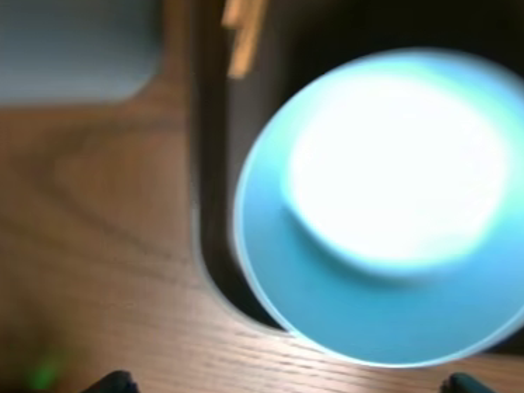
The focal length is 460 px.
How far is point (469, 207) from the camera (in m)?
0.200
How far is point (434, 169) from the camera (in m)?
0.196
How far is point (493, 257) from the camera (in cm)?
19.1
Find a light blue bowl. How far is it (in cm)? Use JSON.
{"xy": [384, 322], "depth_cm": 19.9}
